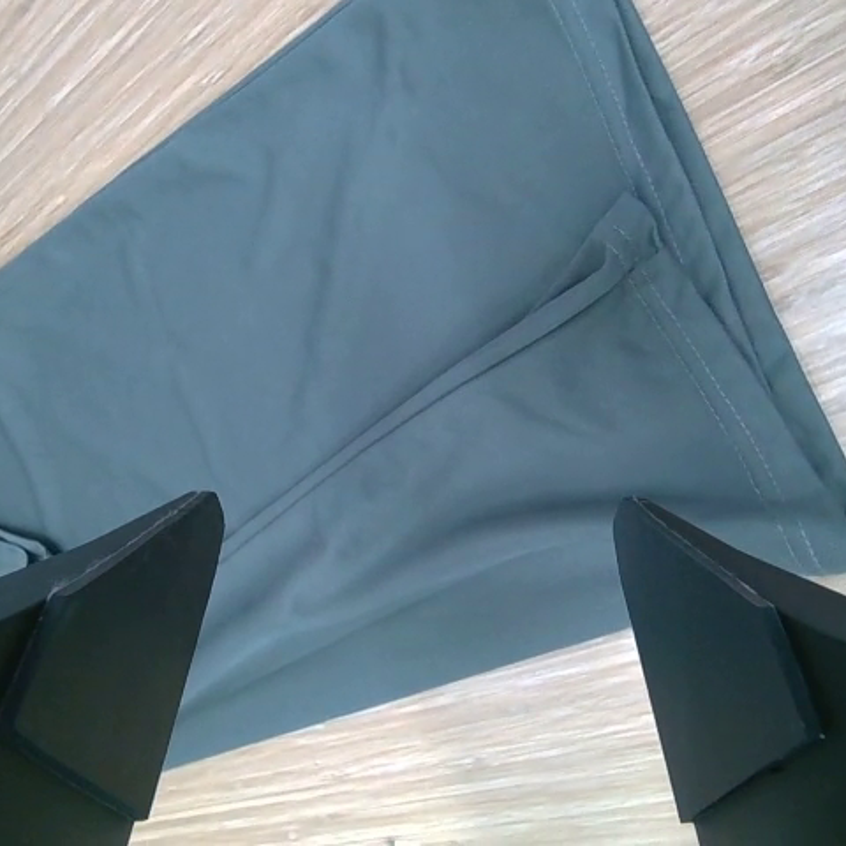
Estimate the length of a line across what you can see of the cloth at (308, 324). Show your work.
Actual span: about 29.6 cm
Edges: (240, 85), (414, 691)
Apparent span = sqrt((414 - 240)^2 + (691 - 85)^2) = 630 px
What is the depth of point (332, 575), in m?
0.340
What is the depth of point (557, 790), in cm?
30.9
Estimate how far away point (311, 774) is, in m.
0.371
